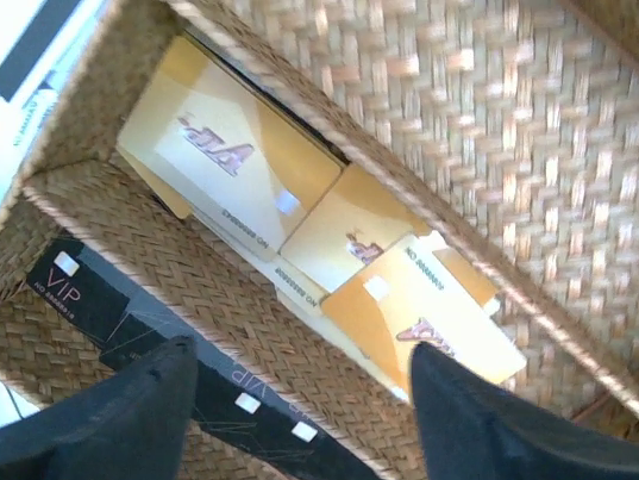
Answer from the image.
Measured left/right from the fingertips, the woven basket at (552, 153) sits ten centimetres to the right.
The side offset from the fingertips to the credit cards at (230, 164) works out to three centimetres to the left.
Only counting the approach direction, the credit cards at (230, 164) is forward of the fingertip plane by ten centimetres.
